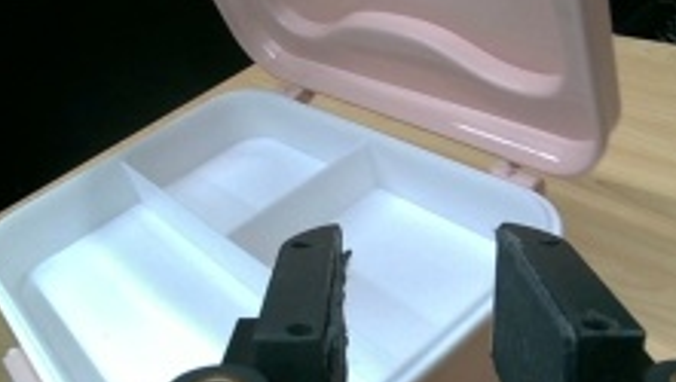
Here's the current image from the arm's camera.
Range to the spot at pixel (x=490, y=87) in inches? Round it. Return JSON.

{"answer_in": 9}

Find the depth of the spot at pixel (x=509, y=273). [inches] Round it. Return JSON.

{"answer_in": 4}

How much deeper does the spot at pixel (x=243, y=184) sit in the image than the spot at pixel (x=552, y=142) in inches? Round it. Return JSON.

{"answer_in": 4}

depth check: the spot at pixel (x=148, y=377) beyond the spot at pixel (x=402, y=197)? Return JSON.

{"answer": false}

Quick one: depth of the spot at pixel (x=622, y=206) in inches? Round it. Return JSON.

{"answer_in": 16}

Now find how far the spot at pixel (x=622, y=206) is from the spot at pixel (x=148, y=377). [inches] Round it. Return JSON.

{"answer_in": 12}

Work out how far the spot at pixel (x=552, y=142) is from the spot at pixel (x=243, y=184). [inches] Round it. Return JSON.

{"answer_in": 6}

